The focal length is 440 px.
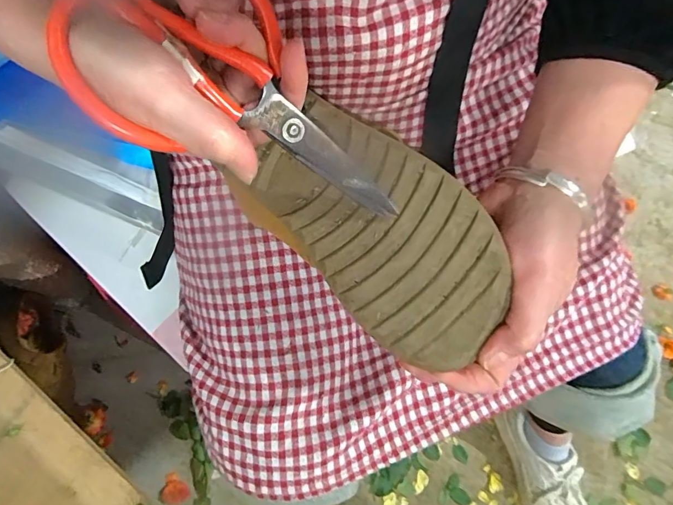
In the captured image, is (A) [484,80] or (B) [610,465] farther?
(B) [610,465]

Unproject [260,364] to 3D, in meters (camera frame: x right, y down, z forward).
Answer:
(-0.060, 0.084, 0.332)

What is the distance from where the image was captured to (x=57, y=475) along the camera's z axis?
17.33 inches

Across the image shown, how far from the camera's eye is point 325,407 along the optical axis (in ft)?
1.123

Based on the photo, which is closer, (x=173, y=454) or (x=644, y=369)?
(x=644, y=369)

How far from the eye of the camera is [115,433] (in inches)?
29.37

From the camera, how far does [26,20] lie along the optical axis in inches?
6.74

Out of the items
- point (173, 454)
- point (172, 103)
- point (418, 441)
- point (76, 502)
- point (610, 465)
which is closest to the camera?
point (172, 103)

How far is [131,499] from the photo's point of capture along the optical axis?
0.446m

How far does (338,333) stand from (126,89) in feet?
0.785

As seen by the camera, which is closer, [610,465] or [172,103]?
[172,103]

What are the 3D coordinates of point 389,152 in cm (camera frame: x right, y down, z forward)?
(2.9, -5.8, 25.4)

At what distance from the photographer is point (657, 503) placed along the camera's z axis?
35.05 inches

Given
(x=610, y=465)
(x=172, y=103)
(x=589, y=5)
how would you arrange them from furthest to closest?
(x=610, y=465) > (x=589, y=5) > (x=172, y=103)

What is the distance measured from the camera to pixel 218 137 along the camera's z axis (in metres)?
0.183

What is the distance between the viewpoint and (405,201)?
0.250 metres

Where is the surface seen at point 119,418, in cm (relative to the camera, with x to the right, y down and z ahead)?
(-38.9, 29.4, 75.7)

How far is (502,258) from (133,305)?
373mm

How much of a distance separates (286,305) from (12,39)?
235 mm

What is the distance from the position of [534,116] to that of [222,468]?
0.335 metres

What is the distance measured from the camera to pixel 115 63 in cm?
16.9

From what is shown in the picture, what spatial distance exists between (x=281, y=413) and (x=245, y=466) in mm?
51

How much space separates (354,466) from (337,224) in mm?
196
